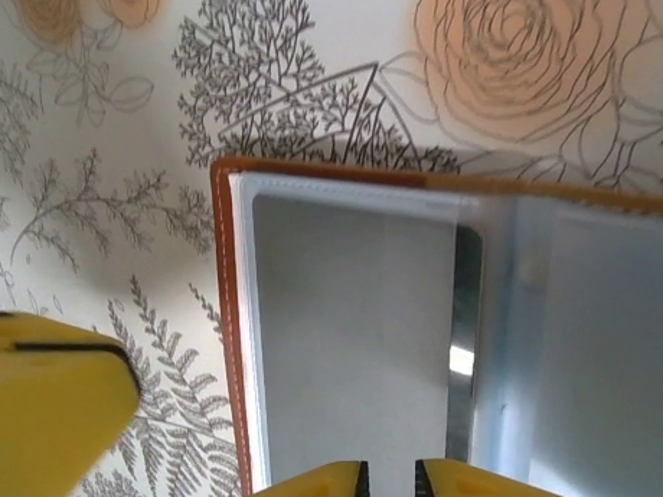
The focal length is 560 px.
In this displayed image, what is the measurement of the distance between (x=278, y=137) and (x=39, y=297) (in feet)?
0.485

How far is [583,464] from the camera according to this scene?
0.308 ft

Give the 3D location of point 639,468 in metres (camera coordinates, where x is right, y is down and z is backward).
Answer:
(0.051, 0.037, -0.088)

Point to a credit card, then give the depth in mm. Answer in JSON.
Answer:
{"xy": [466, 298], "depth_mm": 99}

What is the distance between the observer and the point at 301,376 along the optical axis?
0.135 meters

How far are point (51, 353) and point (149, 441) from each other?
0.098m

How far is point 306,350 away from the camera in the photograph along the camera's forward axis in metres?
0.131

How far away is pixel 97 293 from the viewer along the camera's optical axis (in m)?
0.200

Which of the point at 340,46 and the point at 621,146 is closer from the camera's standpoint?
the point at 621,146

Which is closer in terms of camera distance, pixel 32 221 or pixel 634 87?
pixel 634 87

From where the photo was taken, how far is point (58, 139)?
0.630 feet

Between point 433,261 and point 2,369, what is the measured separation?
8.2 cm

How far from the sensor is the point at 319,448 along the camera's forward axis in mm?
137

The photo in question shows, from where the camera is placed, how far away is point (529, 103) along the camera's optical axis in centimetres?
9.5

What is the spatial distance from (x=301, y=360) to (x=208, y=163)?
57 mm

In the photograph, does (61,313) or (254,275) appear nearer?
(254,275)

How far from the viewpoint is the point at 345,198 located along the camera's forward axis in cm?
11.1

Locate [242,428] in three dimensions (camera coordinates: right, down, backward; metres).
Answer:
(-0.025, 0.052, -0.163)
